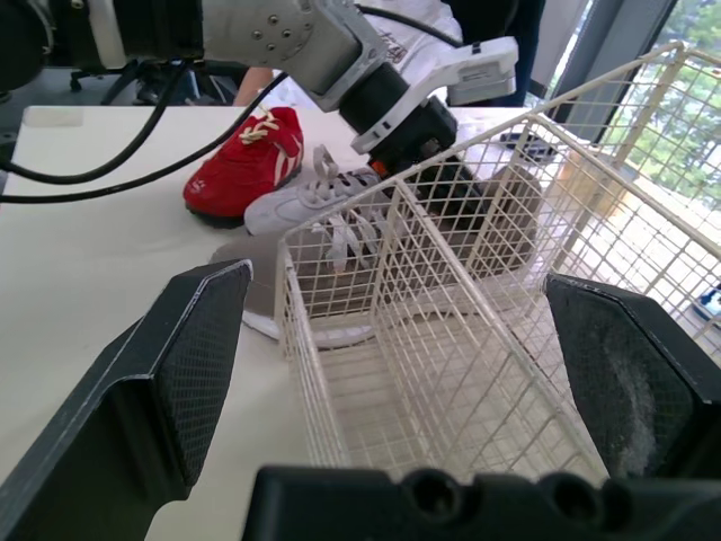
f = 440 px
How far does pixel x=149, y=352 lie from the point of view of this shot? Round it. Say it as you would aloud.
Six centimetres
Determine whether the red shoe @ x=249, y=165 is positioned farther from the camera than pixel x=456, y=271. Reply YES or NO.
YES
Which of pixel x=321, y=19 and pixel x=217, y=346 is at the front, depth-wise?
Pixel x=217, y=346
